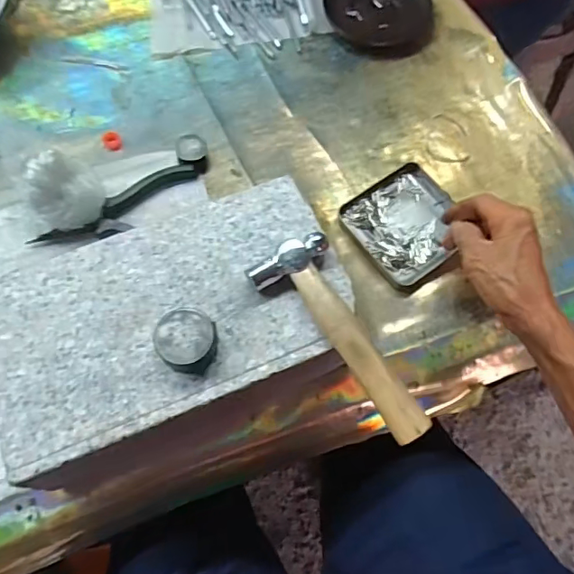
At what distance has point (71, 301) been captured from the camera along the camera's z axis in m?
0.345

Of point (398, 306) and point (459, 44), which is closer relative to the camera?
point (398, 306)

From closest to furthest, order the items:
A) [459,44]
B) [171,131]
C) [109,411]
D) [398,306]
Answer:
[109,411]
[398,306]
[171,131]
[459,44]

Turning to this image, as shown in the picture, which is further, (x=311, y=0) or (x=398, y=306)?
(x=311, y=0)

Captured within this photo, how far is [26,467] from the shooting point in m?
0.303

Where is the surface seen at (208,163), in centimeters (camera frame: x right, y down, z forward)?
(-7.6, -12.0, 49.0)

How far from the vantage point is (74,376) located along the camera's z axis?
1.069 feet

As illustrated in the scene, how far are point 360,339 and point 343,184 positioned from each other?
207mm

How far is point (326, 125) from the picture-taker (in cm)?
51.3

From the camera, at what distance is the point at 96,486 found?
0.381m

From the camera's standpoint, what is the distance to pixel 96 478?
379 mm

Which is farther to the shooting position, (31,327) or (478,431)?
(478,431)

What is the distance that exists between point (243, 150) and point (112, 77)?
0.561ft

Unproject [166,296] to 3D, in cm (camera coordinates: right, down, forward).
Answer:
(-8.3, 0.7, 34.8)

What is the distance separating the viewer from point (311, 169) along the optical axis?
0.488m

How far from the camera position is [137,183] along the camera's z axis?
0.467m

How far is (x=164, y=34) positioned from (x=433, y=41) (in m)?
0.298

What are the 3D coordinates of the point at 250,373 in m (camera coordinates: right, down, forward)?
(-0.024, 0.056, 0.330)

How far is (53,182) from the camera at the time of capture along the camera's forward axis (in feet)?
1.341

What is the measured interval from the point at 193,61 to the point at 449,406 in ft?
1.420

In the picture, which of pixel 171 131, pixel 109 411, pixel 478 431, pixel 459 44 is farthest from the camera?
pixel 478 431

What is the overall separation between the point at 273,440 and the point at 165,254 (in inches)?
6.73

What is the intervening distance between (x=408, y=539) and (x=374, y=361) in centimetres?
18.7
